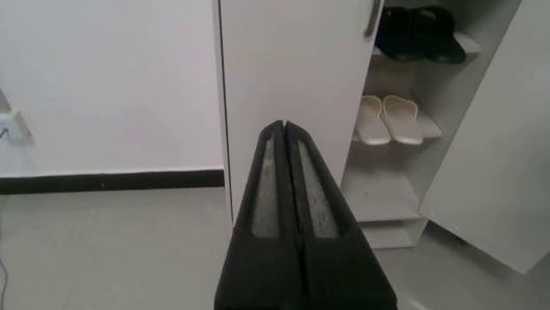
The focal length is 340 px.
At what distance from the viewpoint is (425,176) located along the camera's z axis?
1.007m

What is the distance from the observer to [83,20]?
83.2 centimetres

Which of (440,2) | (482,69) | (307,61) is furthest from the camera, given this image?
(440,2)

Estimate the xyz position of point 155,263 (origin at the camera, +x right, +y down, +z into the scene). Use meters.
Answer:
(-0.366, 0.329, 1.035)

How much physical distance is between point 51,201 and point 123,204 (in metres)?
0.257

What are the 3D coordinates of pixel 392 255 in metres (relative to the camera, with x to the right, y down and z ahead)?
(0.367, 0.313, 1.107)

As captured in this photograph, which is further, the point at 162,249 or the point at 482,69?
the point at 162,249

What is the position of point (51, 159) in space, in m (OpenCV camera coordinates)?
(-0.747, 0.016, 1.108)

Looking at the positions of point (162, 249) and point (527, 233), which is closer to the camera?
point (527, 233)

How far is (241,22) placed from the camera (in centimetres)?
56.7

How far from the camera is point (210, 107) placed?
1045 millimetres

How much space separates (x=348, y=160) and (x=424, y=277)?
41.2cm

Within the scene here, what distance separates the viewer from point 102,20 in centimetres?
83.8

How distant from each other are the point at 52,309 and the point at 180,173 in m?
0.533

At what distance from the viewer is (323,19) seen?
58.6 cm

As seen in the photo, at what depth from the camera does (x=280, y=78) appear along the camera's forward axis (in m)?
0.651

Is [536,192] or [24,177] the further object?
[24,177]

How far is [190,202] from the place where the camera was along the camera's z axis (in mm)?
1188

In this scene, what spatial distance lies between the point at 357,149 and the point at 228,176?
55.2 centimetres

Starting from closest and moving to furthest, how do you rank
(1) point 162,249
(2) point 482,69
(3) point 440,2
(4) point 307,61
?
(4) point 307,61 → (2) point 482,69 → (3) point 440,2 → (1) point 162,249

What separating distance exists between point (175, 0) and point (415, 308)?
1.049 meters

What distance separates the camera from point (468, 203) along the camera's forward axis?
899mm

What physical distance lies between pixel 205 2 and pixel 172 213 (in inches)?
26.90
